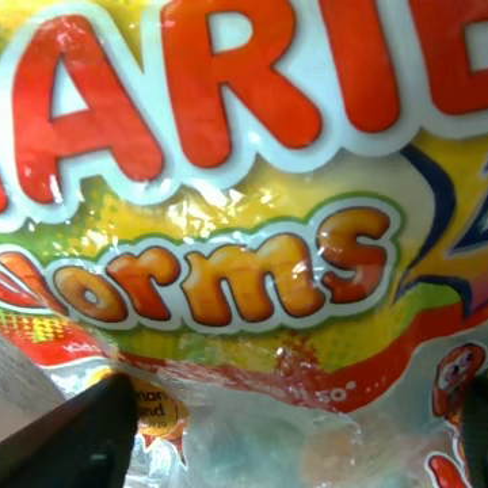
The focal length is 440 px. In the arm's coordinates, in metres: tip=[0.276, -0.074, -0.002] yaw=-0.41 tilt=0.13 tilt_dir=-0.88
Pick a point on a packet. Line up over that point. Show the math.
Packet: at (292, 204)
Spot straight below the gripper: (291, 400)
Gap right in the image ≈ -0.002 m
Gap up in the image ≈ 0.054 m
Image right, in the arm's axes = (cos(yaw), sin(yaw)) = (cos(-0.41), sin(-0.41)) = (0.917, -0.399)
Image up, in the arm's axes = (-sin(yaw), cos(yaw)) = (0.399, 0.917)
Move = gap right · image right + gap up · image up = -0.002 · (0.917, -0.399) + 0.054 · (0.399, 0.917) = (0.020, 0.050) m
Goal = tip + move = (0.276, -0.074) + (0.020, 0.050) = (0.296, -0.024) m
Distance to move = √(0.020² + 0.050²) = 0.054 m
Lined up to begin with (within 0.02 m)? 0.054 ≥ 0.02, so no
